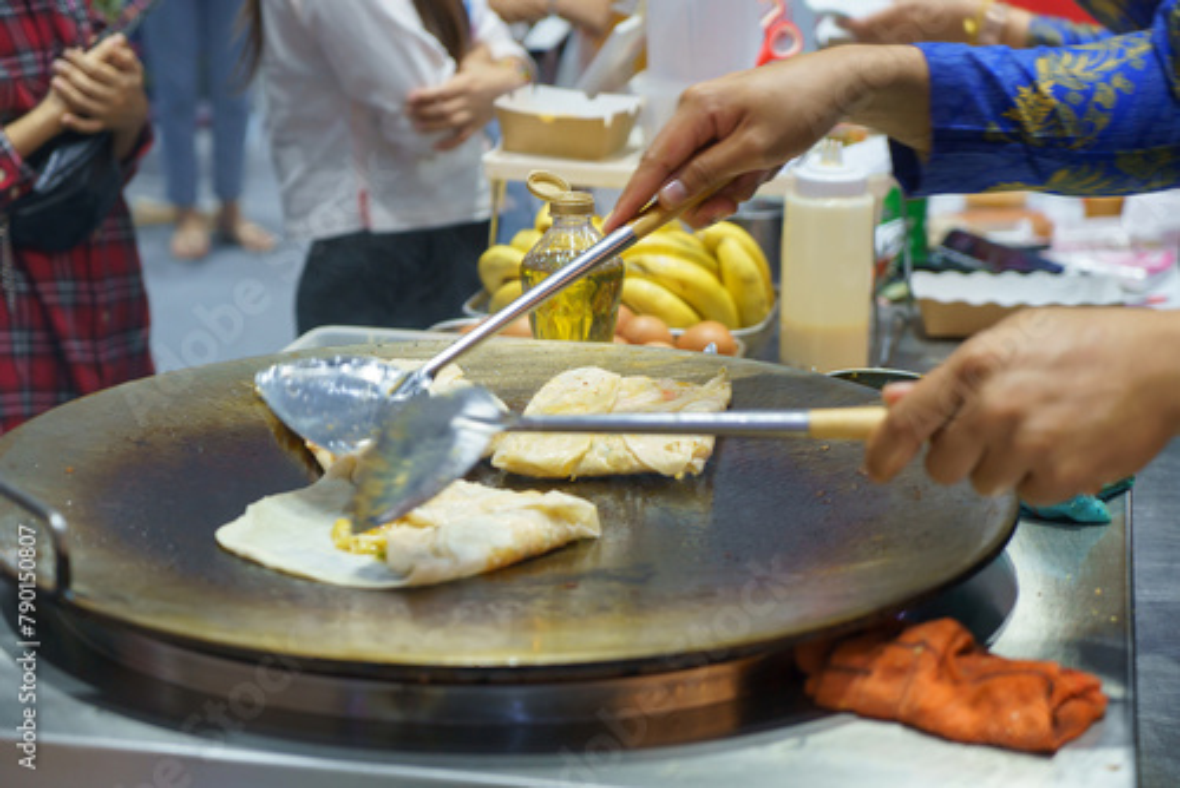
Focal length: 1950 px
Which one is more distant from the lens: the cooked egg on bread located at (411,536) or the bunch of banana located at (664,274)?
The bunch of banana.
Which one is more distant from the lens: the cardboard box located at (1001,298) or the metal spatula located at (477,416)?
The cardboard box.
Which one is more distant from the lens: the plastic bottle with yellow liquid located at (827,265) or the red folded cloth located at (952,687)?
The plastic bottle with yellow liquid.
Would a ruler show the plastic bottle with yellow liquid located at (827,265) as wider than 0.04 m?
Yes.
how long the cooked egg on bread located at (411,536) in real life
Report lengths in metres.
0.2 m.
If I set the red folded cloth located at (952,687) beside the bunch of banana located at (664,274), which one is bigger?
The bunch of banana.
What is the longest measurement of the plastic bottle with yellow liquid located at (827,265) in metres?
0.2 m.
